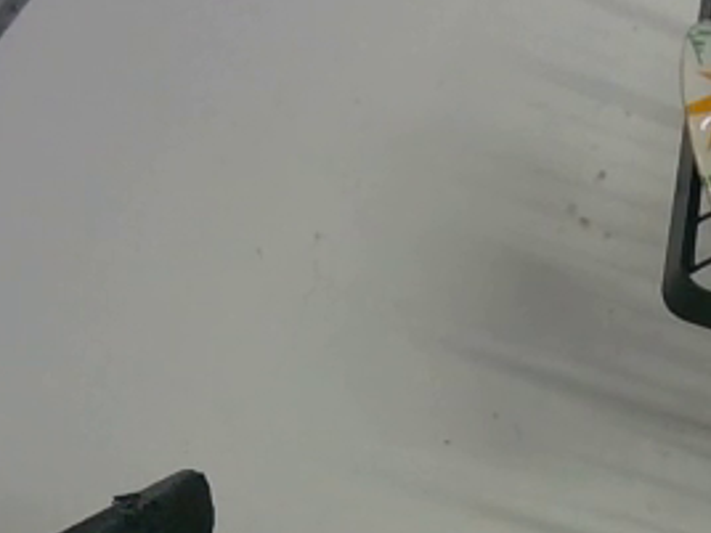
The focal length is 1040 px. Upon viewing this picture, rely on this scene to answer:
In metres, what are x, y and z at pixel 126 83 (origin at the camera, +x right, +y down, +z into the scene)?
(-0.109, -0.088, 0.554)

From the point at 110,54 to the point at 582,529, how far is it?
1.091 feet

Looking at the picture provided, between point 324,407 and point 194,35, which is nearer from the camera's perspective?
point 324,407

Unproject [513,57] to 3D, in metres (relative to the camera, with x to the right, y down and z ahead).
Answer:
(0.092, -0.121, 0.607)

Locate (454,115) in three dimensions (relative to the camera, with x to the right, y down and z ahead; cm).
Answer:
(5.6, -8.2, 57.4)

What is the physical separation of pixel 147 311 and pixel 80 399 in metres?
0.050

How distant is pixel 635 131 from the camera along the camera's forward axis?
589 mm

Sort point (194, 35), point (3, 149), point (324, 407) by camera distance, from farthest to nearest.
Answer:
point (194, 35) > point (3, 149) > point (324, 407)

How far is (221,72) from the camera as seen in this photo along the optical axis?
56.7cm

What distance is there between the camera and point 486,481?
0.454 m

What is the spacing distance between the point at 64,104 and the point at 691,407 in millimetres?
336

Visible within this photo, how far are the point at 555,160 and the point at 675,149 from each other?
7.7cm

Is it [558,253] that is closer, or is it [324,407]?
[324,407]

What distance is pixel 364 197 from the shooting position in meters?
0.534

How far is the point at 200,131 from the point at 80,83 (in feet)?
0.198

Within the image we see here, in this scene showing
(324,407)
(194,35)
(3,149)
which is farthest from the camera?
(194,35)

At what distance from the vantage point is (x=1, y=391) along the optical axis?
453mm

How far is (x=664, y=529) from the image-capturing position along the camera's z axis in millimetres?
451

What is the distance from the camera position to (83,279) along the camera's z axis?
487 millimetres

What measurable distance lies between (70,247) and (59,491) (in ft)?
0.381

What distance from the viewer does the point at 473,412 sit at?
0.473 meters

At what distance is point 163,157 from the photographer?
20.90 inches
